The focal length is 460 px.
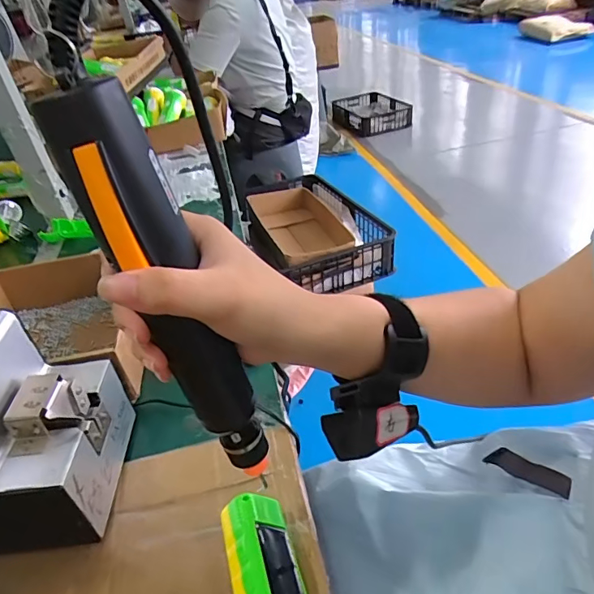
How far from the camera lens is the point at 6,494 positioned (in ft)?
1.023

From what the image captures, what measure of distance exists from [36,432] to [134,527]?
10.6 cm

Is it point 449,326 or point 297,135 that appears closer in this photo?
point 449,326

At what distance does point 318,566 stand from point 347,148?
2614mm

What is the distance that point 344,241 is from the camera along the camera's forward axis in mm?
1324

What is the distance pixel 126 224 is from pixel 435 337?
0.661 ft

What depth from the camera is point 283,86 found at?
1535mm

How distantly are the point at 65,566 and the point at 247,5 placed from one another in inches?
57.52

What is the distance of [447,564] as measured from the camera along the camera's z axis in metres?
0.397

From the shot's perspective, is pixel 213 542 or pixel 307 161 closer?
pixel 213 542

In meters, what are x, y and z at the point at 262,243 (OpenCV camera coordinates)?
(-0.103, -0.161, 1.386)

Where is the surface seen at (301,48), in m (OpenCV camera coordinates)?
(0.019, -1.064, 1.984)

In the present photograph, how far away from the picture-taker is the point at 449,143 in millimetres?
2655

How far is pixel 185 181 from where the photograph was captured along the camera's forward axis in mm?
891

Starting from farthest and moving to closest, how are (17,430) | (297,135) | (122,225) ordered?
(297,135) → (17,430) → (122,225)

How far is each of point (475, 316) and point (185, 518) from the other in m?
0.267

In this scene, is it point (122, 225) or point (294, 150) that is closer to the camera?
point (122, 225)

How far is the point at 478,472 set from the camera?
1.483 feet

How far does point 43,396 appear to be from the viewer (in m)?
0.349

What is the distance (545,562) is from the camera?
33.0cm

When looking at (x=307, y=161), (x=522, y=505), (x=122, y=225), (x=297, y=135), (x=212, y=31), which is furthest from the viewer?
(x=307, y=161)

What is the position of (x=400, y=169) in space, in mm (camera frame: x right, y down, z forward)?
(554, -684, 2484)

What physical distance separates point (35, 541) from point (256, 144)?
59.78 inches
